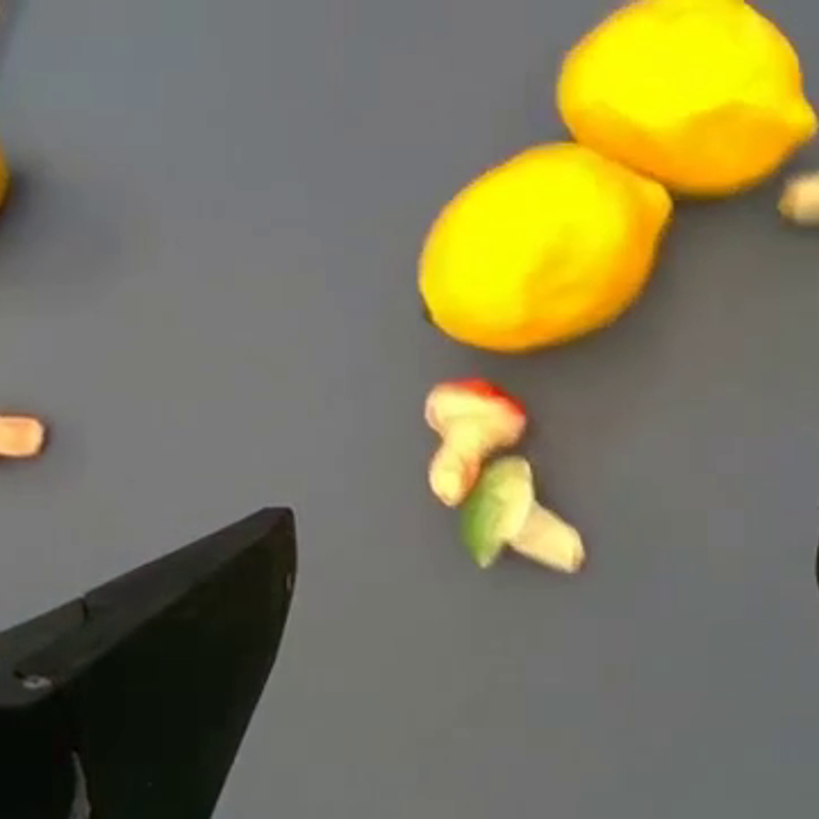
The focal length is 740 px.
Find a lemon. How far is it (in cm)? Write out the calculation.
Position in the image: (542, 242)
Edges: (491, 349), (590, 151)
Apparent span = sqrt((590 - 491)^2 + (349 - 151)^2) = 221 px
Real span: about 5.8 cm
Depth = focal length * real span / apparent span = 740 * 5.8 / 221 = 19.4 cm
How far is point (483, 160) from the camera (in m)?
0.251
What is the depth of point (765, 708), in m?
0.192
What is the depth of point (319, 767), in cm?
22.4
